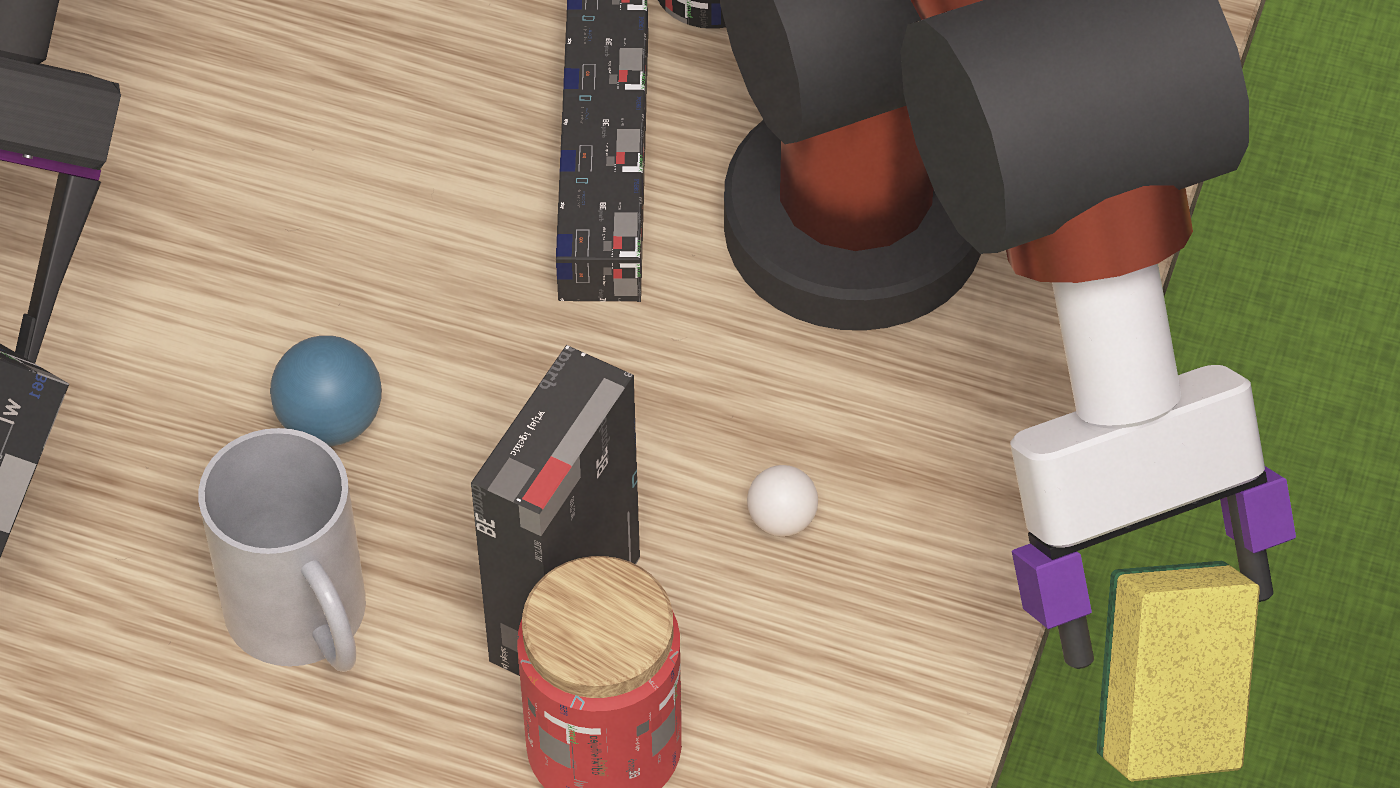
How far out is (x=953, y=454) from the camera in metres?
1.862

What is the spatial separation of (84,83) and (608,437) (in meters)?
0.300

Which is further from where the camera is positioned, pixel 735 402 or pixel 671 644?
pixel 735 402

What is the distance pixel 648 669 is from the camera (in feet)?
5.420

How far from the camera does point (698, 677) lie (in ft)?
5.864

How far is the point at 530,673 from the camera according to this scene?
166.9 centimetres

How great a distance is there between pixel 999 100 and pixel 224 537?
445 millimetres

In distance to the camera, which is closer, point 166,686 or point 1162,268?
point 166,686

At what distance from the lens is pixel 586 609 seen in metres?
1.666

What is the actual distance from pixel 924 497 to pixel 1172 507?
24.0 cm

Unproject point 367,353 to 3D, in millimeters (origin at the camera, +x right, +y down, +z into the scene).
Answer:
(-174, -21, 1899)

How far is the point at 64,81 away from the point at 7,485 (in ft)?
0.639

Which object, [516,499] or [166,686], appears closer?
[516,499]

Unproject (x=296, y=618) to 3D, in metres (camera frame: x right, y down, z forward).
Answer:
(-0.195, 0.109, 1.756)

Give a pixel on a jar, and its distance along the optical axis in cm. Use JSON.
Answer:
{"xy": [600, 677], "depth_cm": 164.6}

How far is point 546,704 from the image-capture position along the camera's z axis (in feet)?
5.482

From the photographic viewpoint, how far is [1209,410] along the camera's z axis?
161.9 centimetres

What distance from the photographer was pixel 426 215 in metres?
1.951

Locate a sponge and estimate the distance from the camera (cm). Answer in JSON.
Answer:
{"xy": [1177, 670], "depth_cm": 165.4}
